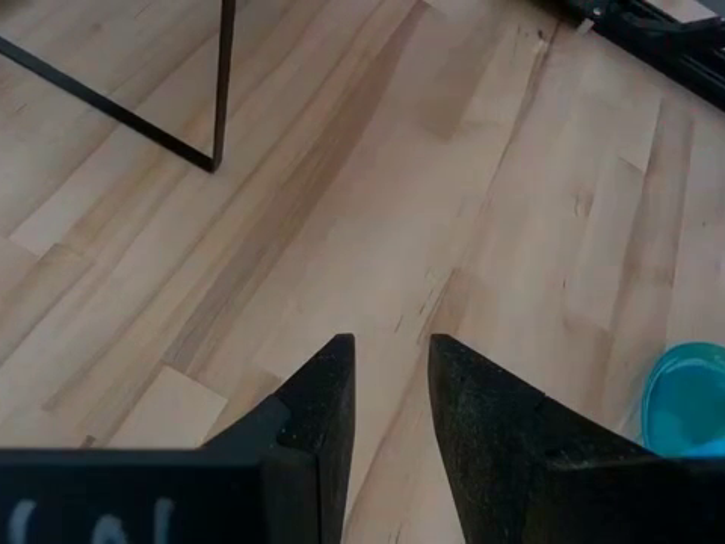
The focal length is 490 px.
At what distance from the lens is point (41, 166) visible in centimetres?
30.6

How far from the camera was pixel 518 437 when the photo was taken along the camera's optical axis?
0.207 feet

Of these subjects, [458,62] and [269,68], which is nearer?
[269,68]

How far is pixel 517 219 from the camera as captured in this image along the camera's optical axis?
406mm

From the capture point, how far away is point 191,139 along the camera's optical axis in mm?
347

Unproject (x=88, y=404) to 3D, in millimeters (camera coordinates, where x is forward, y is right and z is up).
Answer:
(261, -149, -72)

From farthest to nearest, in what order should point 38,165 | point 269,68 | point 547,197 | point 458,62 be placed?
1. point 458,62
2. point 547,197
3. point 269,68
4. point 38,165

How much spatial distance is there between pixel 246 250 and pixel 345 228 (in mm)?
73

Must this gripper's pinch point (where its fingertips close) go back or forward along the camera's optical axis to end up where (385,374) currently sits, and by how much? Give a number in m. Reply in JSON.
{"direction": "forward", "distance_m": 0.210}

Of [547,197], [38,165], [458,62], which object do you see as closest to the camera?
[38,165]

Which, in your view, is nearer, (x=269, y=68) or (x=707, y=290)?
(x=269, y=68)

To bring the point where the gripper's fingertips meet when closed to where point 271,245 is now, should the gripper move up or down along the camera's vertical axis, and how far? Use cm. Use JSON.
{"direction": "up", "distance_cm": 3.8}

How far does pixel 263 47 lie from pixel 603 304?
0.348m

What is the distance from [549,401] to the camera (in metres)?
0.074

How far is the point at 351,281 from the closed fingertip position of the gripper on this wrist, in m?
0.230

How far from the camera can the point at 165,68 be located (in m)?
0.365

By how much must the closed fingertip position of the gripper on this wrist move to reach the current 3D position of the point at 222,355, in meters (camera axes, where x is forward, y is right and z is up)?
(0.184, -0.093, -0.030)

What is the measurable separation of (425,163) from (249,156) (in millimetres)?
141

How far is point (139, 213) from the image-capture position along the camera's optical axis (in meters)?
0.313

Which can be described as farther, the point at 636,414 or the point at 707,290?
the point at 707,290

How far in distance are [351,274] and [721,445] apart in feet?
1.029

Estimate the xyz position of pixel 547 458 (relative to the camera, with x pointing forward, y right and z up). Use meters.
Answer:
(0.058, 0.022, -0.022)

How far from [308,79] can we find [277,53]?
3.4cm

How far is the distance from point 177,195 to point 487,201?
24.0 cm

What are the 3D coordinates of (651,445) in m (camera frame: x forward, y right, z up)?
(0.353, 0.209, -0.125)

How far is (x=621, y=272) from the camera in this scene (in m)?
0.417

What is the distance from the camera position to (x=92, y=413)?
0.260 meters
